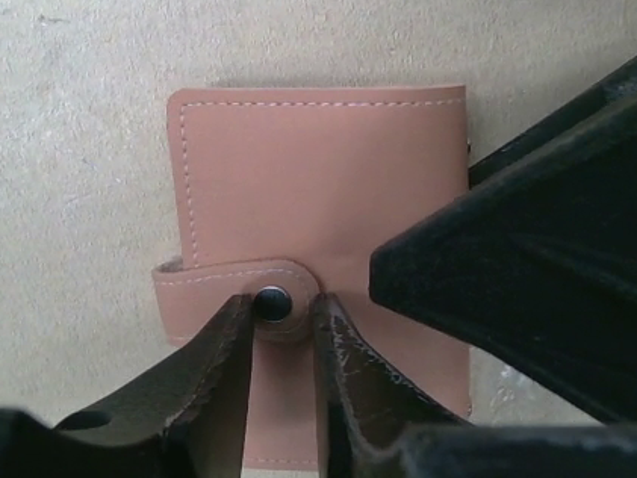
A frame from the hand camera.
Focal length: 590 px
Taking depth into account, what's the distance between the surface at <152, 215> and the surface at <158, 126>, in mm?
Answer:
Roughly 25 mm in a straight line.
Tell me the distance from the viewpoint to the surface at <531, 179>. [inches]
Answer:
The surface at <531, 179> sits about 3.7 in away.
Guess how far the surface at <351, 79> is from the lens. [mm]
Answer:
Roughly 153 mm.
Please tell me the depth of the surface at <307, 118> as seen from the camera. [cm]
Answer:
I'd say 14.0 cm.
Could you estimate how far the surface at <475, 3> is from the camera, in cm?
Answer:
Maybe 14.8 cm.
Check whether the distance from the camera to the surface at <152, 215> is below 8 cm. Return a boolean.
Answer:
False
